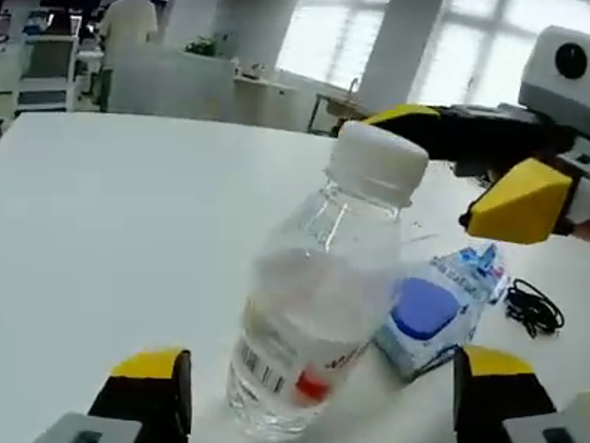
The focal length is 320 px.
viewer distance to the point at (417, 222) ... 58.0 cm
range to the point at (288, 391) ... 11.6 cm
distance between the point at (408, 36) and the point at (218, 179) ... 307.2 cm
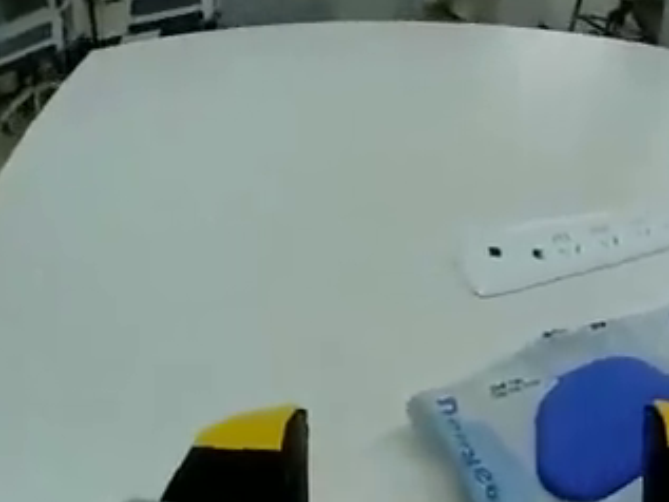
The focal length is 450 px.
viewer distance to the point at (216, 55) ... 59.8 cm
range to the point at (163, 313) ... 27.7 cm
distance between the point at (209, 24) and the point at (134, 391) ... 224.1 cm
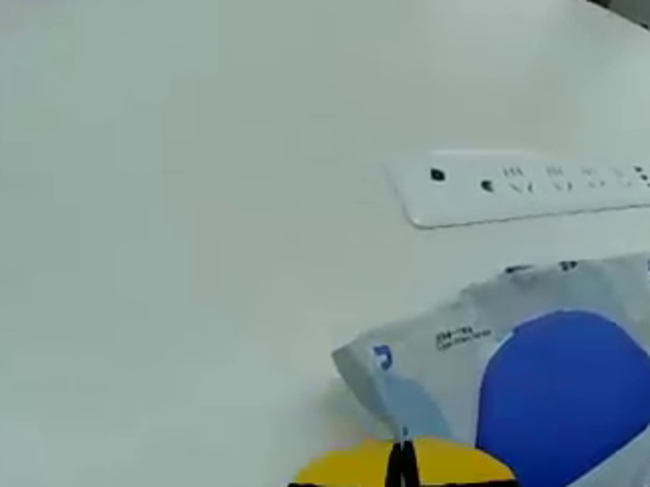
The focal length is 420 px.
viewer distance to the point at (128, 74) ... 26.5 cm
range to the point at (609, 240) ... 24.6 cm
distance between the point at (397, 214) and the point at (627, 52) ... 67.9 cm
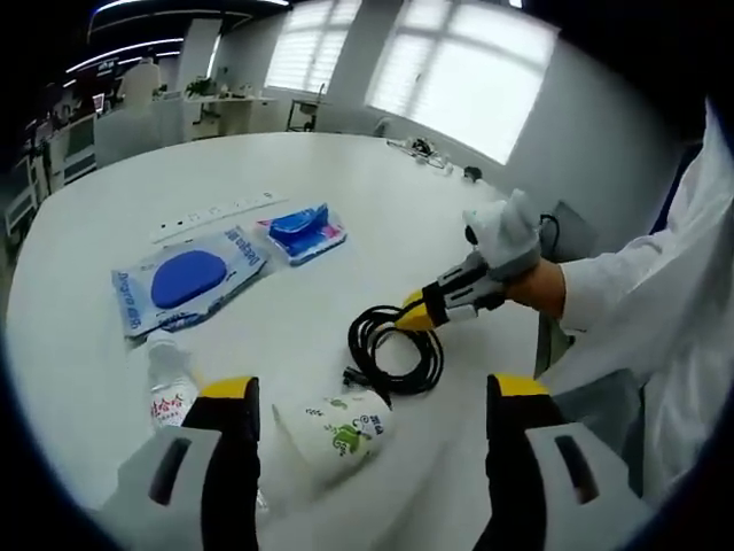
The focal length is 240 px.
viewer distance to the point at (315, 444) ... 12.5 cm
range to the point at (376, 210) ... 55.2 cm
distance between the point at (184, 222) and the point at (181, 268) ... 13.7 cm
